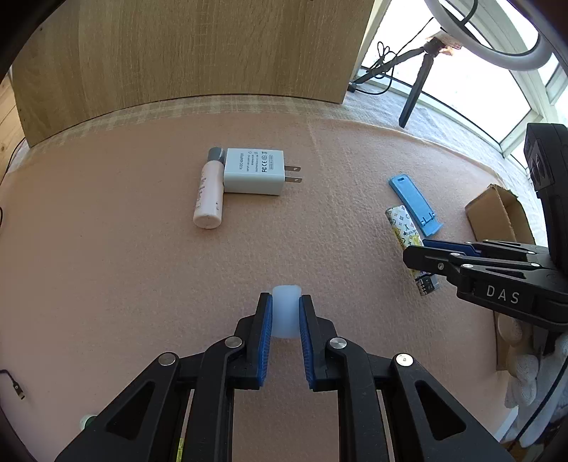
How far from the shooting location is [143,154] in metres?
0.17

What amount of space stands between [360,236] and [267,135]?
0.14m

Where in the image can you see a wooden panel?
(178,53)

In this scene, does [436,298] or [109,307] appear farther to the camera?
[436,298]

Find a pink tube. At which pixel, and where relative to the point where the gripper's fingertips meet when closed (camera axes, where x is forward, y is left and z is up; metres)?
(209, 199), offset (0.012, 0.052, 0.064)

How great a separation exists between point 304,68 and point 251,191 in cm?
19.9

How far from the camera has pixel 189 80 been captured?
0.20 meters

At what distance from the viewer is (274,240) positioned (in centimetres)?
16.2

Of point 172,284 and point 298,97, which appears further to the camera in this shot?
point 298,97

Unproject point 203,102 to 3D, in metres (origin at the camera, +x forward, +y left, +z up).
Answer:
(0.219, 0.102, 0.174)

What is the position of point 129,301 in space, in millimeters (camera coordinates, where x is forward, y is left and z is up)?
(121, 109, -41)

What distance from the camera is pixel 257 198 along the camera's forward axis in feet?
0.57

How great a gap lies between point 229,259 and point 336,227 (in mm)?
90

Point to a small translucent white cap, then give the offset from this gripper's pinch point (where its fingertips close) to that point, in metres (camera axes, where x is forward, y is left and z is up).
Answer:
(286,317), offset (-0.013, -0.001, -0.007)

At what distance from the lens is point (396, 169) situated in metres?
0.23

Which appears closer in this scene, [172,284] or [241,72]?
[172,284]

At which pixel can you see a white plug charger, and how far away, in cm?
(253, 171), 15.6 cm

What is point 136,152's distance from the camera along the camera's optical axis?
17.1cm

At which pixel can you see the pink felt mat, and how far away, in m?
(106, 266), 0.125 m

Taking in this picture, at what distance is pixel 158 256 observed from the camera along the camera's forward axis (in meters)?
0.14

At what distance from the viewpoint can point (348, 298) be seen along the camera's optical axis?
0.15m

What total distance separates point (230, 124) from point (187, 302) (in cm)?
18.4
